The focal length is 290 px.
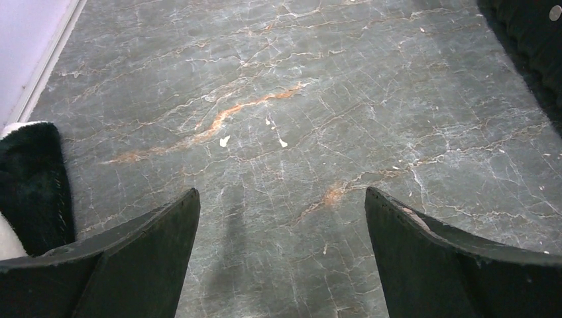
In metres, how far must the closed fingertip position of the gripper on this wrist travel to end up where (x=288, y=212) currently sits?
0.054

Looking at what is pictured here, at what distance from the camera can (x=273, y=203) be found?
0.204 m

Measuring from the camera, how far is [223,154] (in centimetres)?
22.5

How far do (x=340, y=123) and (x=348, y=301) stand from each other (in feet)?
0.421

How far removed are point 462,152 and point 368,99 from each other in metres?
0.081

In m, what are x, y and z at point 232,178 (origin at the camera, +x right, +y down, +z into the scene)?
(-0.039, 0.014, 0.215)

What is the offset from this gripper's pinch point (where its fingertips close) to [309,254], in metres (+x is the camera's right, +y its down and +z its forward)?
(0.017, 0.043, 0.037)

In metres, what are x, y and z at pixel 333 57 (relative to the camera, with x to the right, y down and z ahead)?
(0.044, -0.095, 0.263)

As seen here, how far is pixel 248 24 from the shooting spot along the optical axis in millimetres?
292

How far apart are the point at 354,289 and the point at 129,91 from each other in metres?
0.251

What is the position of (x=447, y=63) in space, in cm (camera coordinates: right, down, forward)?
(14.3, -8.4, 25.0)

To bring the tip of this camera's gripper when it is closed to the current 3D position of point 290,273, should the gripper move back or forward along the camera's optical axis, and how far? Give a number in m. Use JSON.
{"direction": "forward", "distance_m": 0.033}

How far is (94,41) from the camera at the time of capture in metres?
0.299

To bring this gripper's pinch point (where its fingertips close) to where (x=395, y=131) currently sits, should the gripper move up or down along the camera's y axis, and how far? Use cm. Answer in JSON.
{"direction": "up", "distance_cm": 4.1}

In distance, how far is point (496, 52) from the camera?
0.827ft

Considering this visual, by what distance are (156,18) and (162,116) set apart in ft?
0.444

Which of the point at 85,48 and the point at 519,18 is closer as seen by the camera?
the point at 519,18

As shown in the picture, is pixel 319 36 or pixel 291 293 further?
pixel 319 36

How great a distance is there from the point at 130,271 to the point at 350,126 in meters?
0.184

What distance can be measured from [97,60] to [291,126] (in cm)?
21.4

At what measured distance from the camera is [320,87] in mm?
248

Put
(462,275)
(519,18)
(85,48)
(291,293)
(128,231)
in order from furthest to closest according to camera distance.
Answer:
(85,48)
(519,18)
(291,293)
(128,231)
(462,275)

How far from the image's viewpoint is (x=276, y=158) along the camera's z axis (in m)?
0.220

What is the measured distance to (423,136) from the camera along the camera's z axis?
21.9cm

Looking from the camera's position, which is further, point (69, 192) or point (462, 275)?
point (69, 192)

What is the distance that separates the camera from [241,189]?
0.211 m

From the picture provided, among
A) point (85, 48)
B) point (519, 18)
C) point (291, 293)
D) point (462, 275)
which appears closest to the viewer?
point (462, 275)
